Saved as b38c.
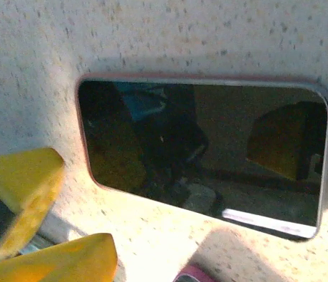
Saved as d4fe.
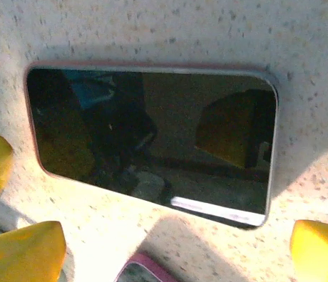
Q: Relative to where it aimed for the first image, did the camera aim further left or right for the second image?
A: right
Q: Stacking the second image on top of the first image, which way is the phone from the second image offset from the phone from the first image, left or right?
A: left
